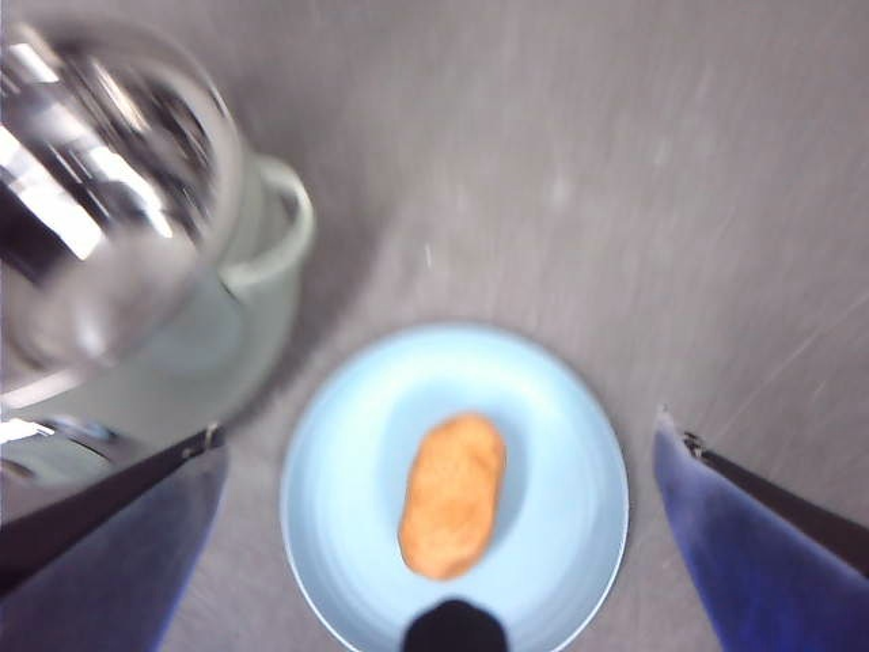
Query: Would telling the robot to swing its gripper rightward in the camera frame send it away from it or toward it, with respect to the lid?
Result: away from it
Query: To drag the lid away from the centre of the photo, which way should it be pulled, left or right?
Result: left
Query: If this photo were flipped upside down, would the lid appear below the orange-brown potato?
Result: yes
